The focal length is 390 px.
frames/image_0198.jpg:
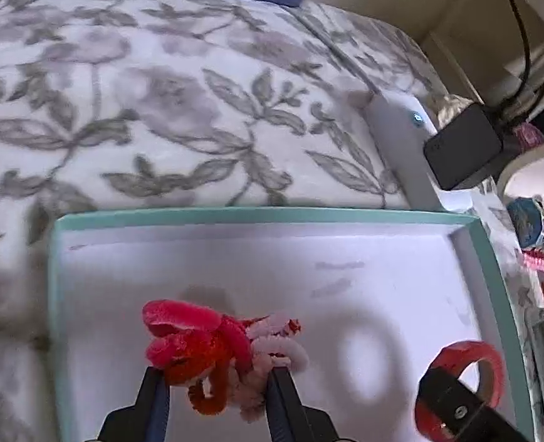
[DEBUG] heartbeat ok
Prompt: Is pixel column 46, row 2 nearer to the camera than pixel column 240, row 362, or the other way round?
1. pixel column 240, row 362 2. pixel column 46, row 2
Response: 1.

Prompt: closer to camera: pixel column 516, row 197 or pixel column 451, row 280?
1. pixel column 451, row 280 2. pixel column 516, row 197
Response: 1.

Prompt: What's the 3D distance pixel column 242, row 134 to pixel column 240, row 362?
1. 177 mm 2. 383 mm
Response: 1.

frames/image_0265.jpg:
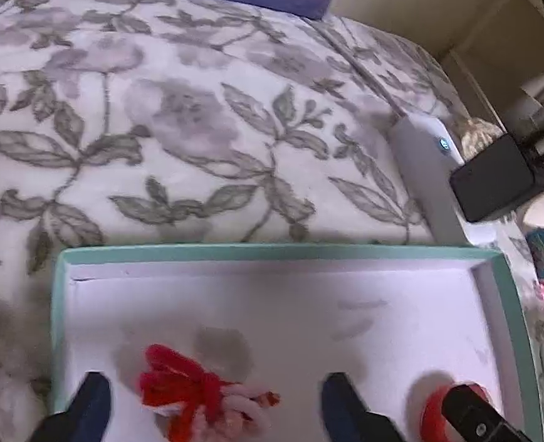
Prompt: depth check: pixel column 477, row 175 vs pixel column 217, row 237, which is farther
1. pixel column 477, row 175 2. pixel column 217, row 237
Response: 1.

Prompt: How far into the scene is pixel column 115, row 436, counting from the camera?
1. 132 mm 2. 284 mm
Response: 1.

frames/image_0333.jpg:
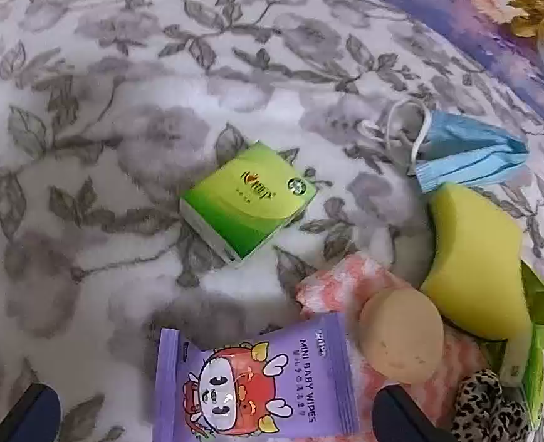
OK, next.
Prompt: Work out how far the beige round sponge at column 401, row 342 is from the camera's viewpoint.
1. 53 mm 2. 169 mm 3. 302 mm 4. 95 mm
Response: 2.

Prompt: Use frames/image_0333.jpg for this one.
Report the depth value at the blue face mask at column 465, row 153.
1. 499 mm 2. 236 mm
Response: 2.

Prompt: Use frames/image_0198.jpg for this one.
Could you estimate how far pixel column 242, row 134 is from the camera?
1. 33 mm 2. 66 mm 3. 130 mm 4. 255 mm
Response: 4.

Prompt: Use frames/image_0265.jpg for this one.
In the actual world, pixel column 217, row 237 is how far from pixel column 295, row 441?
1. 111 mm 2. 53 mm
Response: 1.

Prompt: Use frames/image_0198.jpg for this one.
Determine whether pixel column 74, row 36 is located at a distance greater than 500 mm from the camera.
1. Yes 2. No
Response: 2.

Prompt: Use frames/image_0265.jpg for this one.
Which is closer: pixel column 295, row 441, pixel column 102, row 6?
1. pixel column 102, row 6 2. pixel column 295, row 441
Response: 2.

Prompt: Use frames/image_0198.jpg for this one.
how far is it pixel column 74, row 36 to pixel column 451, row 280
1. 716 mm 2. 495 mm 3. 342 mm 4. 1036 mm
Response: 3.

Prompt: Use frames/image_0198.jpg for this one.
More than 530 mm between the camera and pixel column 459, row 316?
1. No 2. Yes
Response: 1.

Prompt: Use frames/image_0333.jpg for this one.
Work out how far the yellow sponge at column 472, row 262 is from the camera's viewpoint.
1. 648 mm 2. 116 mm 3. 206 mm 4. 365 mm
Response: 3.

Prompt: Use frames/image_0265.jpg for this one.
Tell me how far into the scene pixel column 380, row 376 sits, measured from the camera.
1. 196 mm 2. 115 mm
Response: 1.

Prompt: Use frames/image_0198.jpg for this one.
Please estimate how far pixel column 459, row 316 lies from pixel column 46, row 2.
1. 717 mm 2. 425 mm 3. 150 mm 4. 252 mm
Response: 2.

